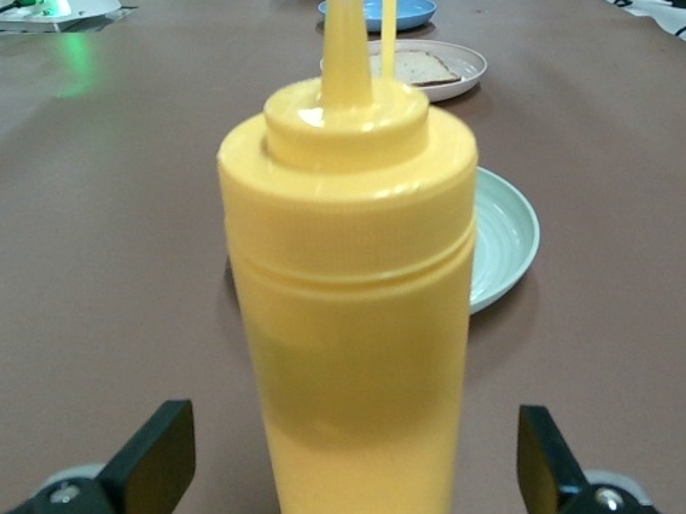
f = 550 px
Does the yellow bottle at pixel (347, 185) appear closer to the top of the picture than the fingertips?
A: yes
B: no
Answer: A: yes
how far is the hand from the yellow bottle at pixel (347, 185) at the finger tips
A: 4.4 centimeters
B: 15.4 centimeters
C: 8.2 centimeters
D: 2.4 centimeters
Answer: C: 8.2 centimeters
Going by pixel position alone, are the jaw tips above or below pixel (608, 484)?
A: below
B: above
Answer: B: above
